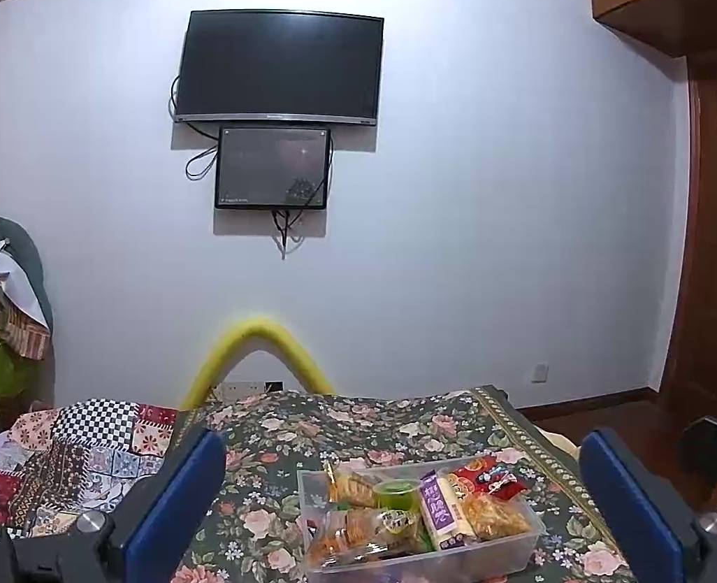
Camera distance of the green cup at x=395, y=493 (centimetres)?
The camera is 43.4 cm from the green cup at x=395, y=493.

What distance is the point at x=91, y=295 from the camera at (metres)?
Looks like 1.434 m.

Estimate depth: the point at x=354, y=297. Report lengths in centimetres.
I'd estimate 163.7 cm.

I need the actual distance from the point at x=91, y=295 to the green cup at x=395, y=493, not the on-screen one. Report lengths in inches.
Just about 58.4 in.

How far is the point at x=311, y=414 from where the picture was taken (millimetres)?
Its depth is about 832 mm.

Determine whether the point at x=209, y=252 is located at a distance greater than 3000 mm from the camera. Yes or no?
no

